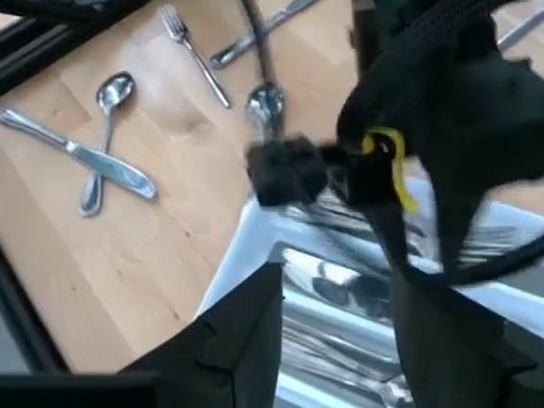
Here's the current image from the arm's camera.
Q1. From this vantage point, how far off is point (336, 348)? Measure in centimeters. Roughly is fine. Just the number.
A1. 34

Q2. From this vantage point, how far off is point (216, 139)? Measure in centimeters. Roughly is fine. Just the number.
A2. 46

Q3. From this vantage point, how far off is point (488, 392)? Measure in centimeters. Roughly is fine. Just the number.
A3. 6

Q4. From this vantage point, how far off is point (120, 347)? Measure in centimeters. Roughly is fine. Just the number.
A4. 39

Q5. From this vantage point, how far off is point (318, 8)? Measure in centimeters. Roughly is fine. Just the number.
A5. 52

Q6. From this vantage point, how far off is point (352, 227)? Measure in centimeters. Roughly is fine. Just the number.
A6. 38

